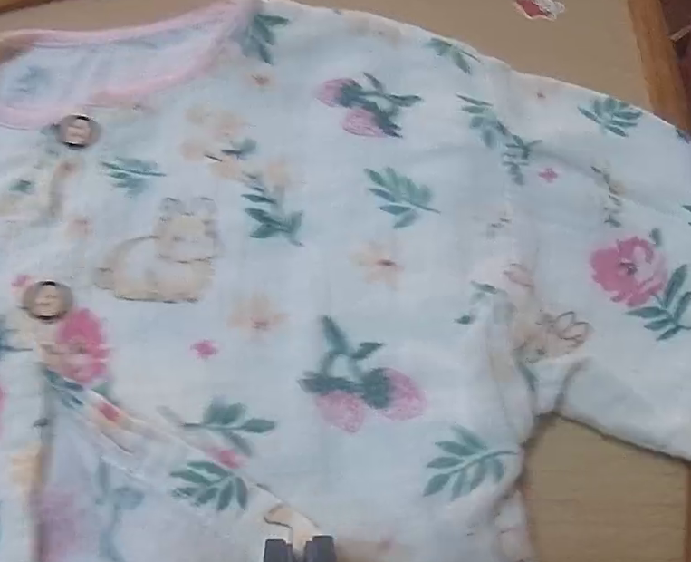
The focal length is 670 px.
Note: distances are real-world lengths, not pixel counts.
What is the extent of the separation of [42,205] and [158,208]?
0.051 metres

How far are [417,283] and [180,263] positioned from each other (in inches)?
3.13

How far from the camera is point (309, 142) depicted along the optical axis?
240 mm

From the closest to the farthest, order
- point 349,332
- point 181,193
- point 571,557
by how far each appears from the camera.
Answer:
point 571,557, point 349,332, point 181,193

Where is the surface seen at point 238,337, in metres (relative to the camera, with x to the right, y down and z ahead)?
(-0.033, 0.017, 0.209)

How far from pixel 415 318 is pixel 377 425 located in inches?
1.35

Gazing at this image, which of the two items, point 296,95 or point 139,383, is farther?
point 296,95

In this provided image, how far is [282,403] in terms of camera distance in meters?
0.197

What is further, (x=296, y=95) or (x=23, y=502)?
(x=296, y=95)

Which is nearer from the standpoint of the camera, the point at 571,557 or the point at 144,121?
the point at 571,557

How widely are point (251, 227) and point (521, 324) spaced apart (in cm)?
9.4

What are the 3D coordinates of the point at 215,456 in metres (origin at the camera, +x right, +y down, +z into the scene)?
(-0.038, 0.051, 0.192)

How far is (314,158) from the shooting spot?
0.776 ft

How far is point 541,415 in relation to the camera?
0.194 meters

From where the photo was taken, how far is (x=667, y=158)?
221 millimetres

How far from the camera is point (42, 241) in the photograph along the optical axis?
0.235 metres

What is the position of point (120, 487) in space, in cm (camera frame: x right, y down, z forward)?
(-6.8, 6.2, 19.0)

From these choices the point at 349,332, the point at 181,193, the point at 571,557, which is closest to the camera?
the point at 571,557

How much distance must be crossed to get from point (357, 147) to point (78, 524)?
157mm

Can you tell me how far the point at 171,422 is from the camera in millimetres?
198

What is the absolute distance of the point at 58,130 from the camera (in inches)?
10.30

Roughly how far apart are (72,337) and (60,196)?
0.063 meters

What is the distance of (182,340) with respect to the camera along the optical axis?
0.690ft
